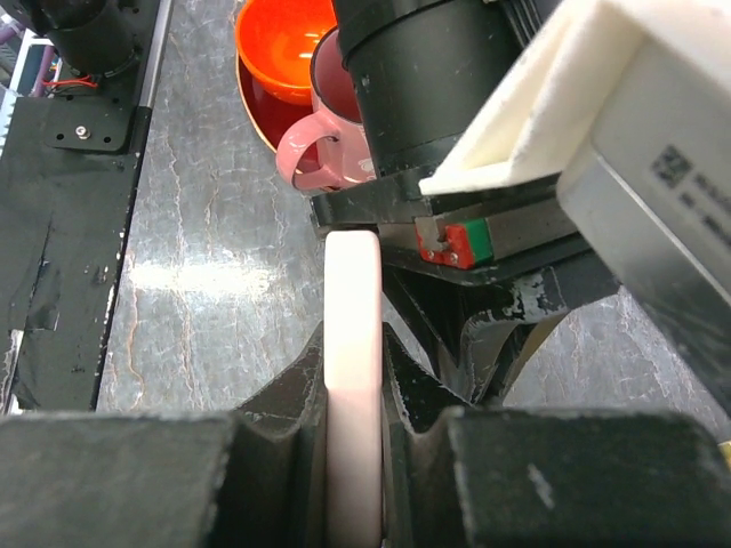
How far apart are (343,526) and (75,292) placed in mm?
356

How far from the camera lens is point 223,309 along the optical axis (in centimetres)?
36.2

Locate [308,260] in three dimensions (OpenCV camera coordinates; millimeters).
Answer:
(-46, -12, 377)

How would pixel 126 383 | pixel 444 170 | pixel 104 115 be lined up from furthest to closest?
pixel 104 115
pixel 126 383
pixel 444 170

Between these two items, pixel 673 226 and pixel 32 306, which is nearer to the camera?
pixel 673 226

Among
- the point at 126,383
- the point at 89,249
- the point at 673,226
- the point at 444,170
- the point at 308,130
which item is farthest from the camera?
the point at 89,249

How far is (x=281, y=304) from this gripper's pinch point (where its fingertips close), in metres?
0.23

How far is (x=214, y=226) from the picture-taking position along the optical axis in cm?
38.1

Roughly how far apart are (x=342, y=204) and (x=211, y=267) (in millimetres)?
265

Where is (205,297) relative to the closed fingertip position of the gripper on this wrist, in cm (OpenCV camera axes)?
(-12.8, -0.2, 21.5)

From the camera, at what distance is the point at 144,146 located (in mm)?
399

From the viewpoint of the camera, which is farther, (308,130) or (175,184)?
(175,184)

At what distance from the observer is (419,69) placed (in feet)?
0.33

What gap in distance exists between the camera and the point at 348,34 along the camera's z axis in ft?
0.37

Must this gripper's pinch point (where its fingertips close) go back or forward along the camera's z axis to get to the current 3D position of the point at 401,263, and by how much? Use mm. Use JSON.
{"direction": "back", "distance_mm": 34}

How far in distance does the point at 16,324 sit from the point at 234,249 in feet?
0.58

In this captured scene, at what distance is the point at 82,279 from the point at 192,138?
0.500ft

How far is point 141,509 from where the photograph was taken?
1.19 inches

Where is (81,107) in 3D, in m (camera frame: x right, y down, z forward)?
(-0.250, -0.148, 0.391)

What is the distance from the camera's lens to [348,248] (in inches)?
3.78

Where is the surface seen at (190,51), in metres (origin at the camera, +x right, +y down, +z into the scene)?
(-0.167, -0.215, 0.426)

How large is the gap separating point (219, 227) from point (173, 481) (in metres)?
0.37

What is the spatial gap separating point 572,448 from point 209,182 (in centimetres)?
40.0

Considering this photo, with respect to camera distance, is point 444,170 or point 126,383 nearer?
point 444,170

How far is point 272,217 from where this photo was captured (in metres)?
0.39

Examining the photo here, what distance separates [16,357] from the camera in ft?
1.12

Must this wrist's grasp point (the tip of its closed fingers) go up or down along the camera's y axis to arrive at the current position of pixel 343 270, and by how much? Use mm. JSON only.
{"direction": "up", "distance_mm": 22}
